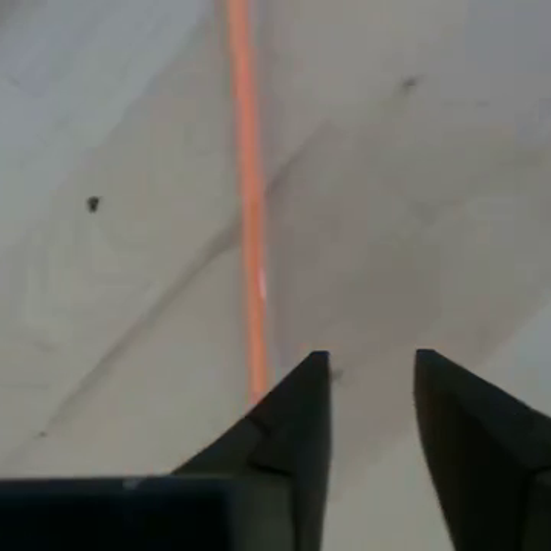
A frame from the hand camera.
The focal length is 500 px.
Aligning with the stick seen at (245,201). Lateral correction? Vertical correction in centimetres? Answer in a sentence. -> Centering the claw on the stick seen at (245,201) means moving it 3.6 centimeters left and 2.4 centimeters up.
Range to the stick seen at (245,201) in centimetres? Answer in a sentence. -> The picture puts the stick seen at (245,201) at a depth of 16.5 centimeters.
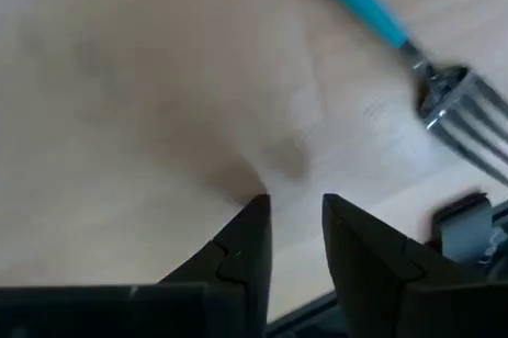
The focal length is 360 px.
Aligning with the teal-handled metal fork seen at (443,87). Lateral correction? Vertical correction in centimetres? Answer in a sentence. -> Centering the claw on the teal-handled metal fork seen at (443,87) means moving it 4.8 centimeters right and 3.4 centimeters up.
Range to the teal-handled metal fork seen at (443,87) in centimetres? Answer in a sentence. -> The picture puts the teal-handled metal fork seen at (443,87) at a depth of 11.2 centimeters.
